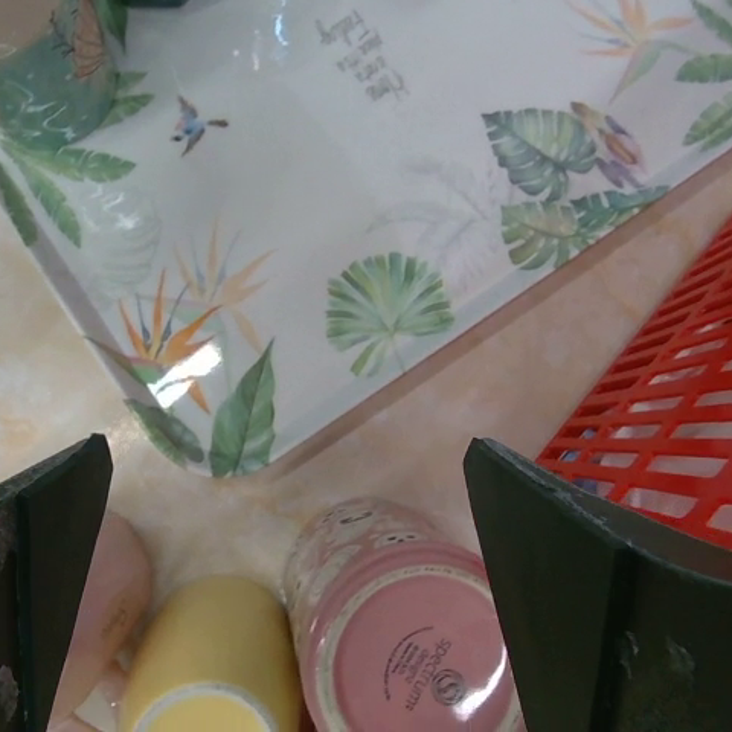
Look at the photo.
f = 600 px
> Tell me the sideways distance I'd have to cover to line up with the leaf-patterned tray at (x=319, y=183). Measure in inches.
Right by 0.5 inches
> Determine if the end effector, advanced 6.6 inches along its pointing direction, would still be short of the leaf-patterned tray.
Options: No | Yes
Yes
